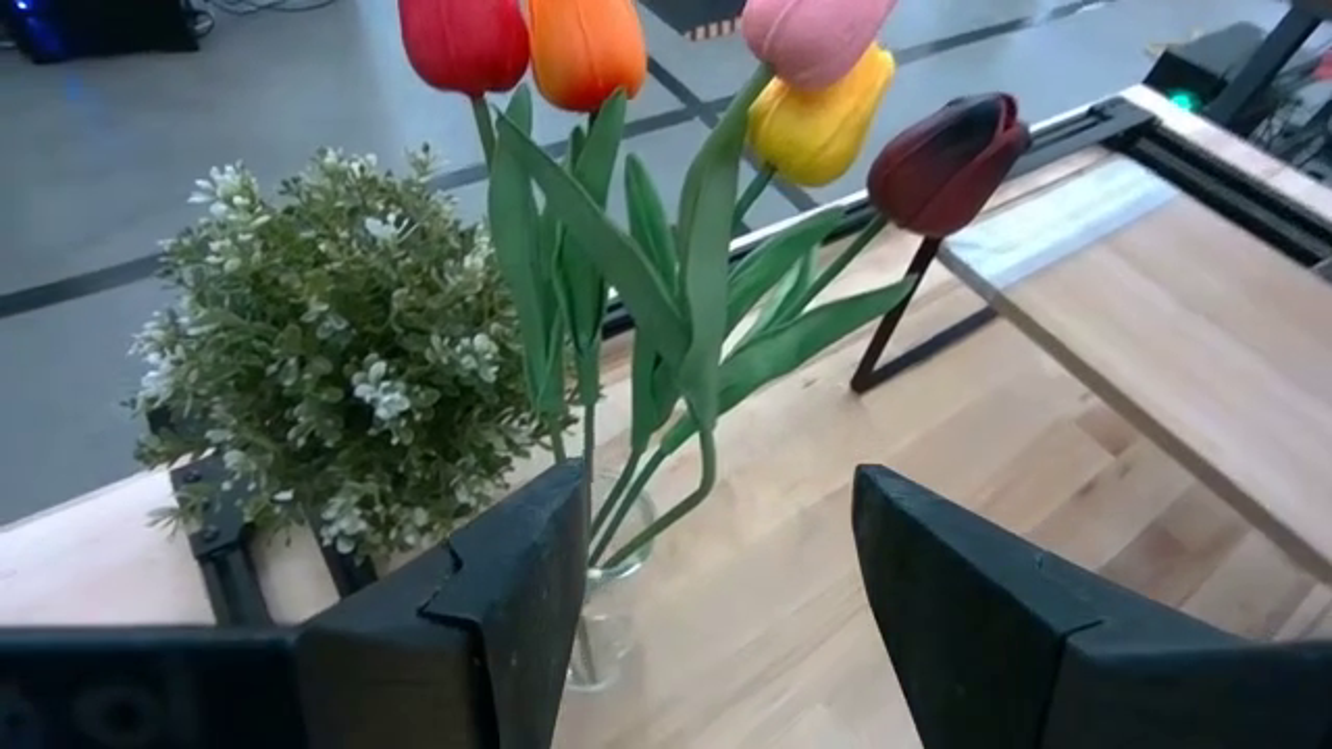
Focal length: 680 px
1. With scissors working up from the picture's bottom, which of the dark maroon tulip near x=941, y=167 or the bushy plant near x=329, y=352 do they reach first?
the bushy plant
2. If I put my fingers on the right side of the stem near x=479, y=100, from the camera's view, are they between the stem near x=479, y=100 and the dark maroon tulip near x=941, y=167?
yes
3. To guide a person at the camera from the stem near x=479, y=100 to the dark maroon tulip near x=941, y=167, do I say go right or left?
right
